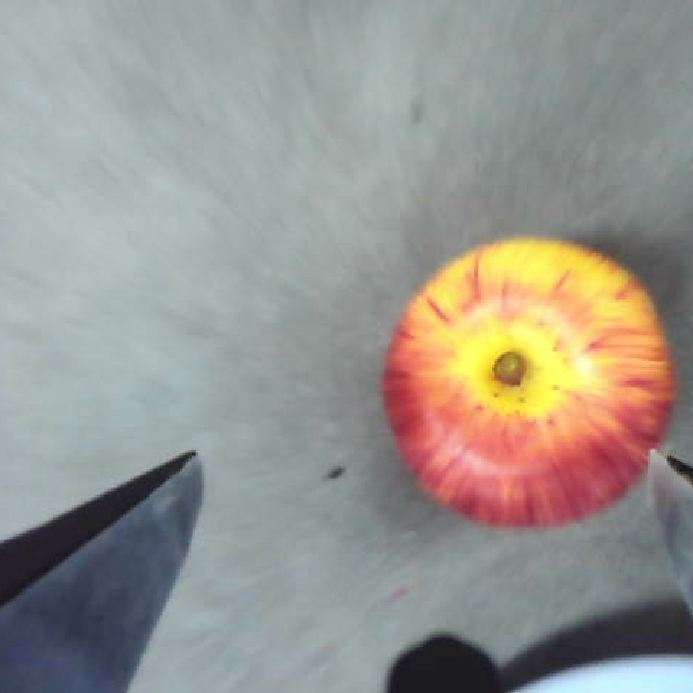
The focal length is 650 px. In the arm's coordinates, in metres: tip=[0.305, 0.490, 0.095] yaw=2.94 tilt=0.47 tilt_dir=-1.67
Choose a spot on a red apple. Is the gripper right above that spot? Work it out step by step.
Red apple: pixel (527, 378)
Spot straight below the gripper: (436, 464)
Error right in the image ~ 0.021 m
Error up in the image ~ 0.020 m
Image right, in the arm's axes = (cos(yaw), sin(yaw)) = (cos(2.94), sin(2.94)) = (-0.980, 0.200)
Image up, in the arm's axes = (-sin(yaw), cos(yaw)) = (-0.200, -0.980)
Move = error right * image right + error up * image up = 0.021 * (-0.980, 0.200) + 0.020 * (-0.200, -0.980) = (-0.025, -0.015) m
New position = tip + move = (0.305, 0.490) + (-0.025, -0.015) = (0.280, 0.475) m
Distance to move = sqrt((-0.025)**2 + (-0.015)**2) = 0.029 m
Lined up (within 0.02 m)? 0.029 >= 0.02, so no
